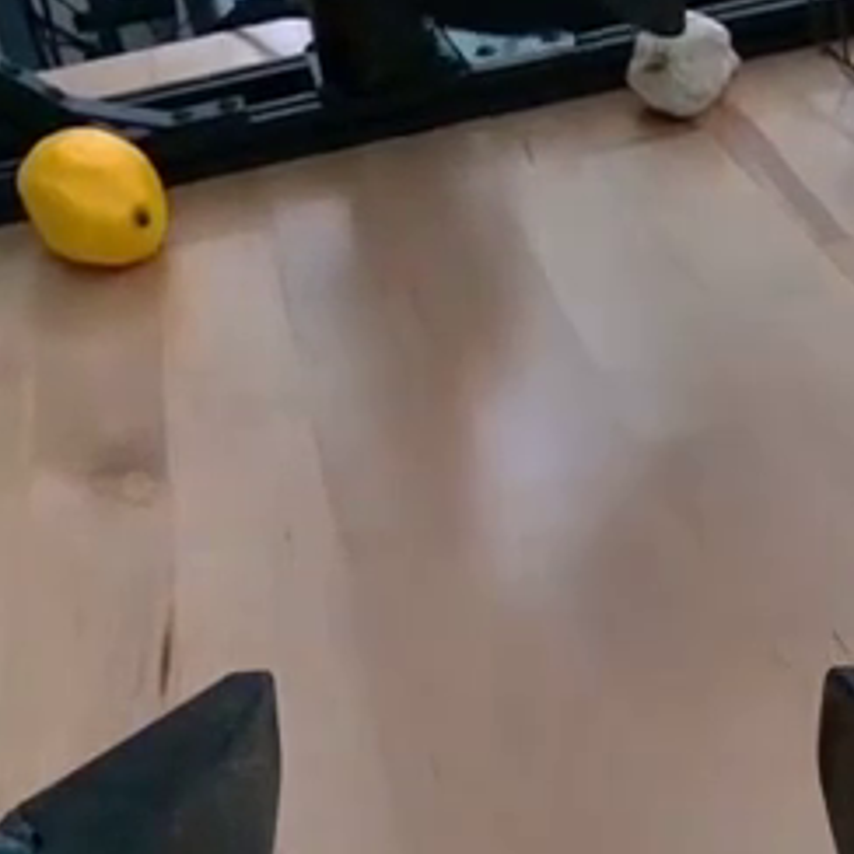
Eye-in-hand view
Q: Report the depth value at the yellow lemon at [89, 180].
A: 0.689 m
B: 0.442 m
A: B
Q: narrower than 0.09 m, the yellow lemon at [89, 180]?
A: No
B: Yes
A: B
